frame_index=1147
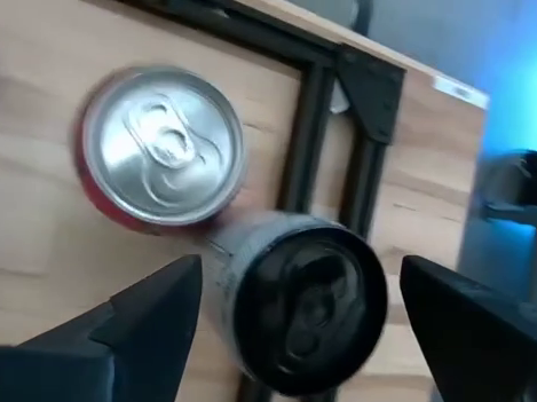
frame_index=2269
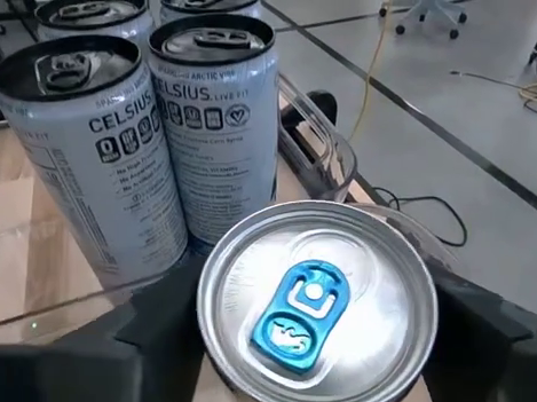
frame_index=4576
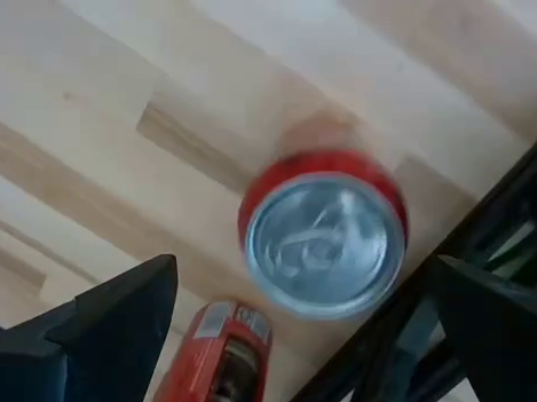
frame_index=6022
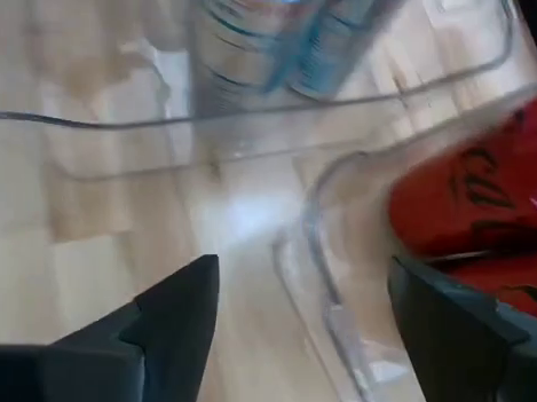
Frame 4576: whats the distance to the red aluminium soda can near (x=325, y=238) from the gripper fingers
1.9 centimeters
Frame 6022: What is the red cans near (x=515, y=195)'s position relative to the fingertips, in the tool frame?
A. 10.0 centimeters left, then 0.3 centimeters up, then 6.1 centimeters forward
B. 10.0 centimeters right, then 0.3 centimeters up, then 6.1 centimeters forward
B
